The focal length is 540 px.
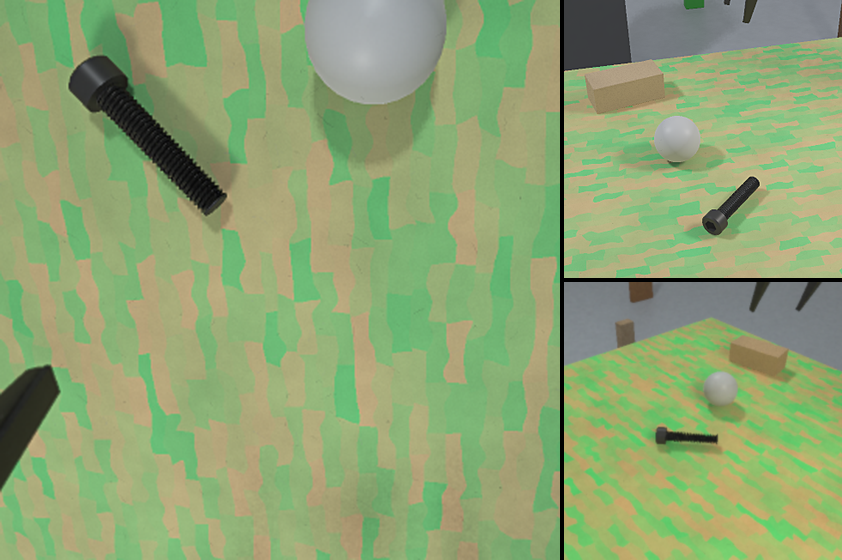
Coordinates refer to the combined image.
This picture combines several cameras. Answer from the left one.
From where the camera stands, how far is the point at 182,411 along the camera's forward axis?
0.34 m

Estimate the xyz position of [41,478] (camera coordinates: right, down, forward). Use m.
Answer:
(-0.160, 0.135, 0.389)

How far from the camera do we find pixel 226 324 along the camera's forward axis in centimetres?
30.9

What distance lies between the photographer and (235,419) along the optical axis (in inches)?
12.91

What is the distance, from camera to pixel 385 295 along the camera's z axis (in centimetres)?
27.7

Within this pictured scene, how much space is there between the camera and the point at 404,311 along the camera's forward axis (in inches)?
10.87

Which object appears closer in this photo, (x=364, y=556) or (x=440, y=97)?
(x=440, y=97)

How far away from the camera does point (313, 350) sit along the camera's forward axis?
0.980 feet

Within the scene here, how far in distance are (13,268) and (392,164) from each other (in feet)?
0.76

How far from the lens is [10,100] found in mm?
304

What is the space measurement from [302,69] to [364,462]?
8.55 inches

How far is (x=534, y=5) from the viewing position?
0.22 metres

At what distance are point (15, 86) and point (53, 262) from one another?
96 millimetres

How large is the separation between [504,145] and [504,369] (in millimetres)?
114

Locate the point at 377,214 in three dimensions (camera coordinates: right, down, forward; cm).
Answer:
(4.9, -3.3, 26.5)
